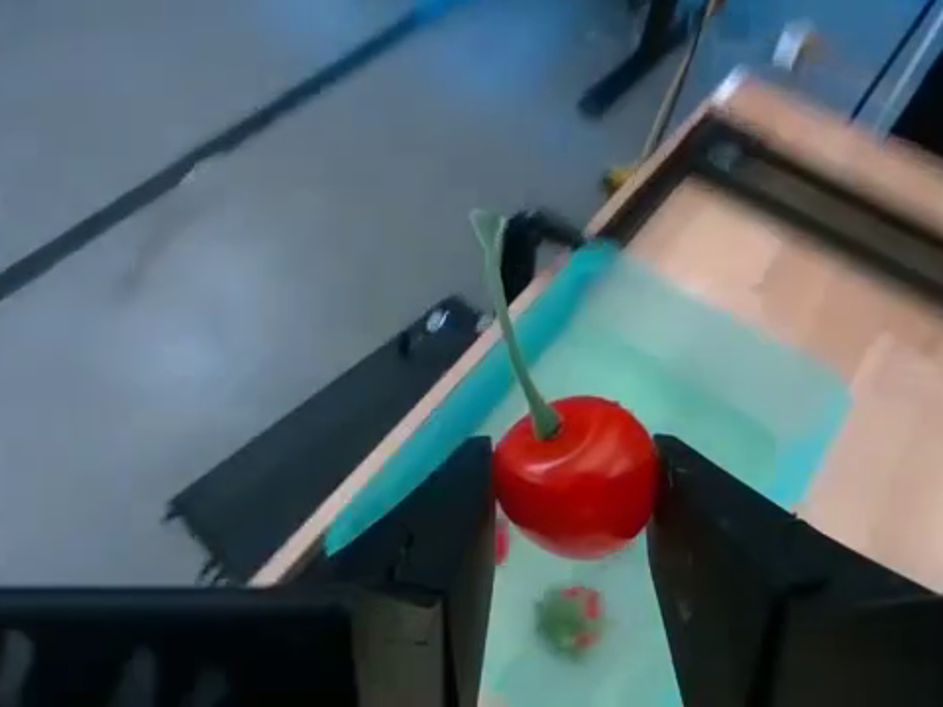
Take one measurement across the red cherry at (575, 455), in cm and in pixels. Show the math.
Physical size: about 2.4 cm
Opposite edges: (575, 397), (575, 556)
Size in the image = 556 - 397 = 159 px
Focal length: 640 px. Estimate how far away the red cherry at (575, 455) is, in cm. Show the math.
Depth = focal length * physical size / size in the image = 640 * 2.4 / 159 = 9.7 cm
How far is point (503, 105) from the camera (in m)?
1.937
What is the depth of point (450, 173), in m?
1.762
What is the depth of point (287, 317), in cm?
145.9
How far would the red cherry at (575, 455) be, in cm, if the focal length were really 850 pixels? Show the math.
Depth = focal length * physical size / size in the image = 850 * 2.4 / 159 = 12.8 cm
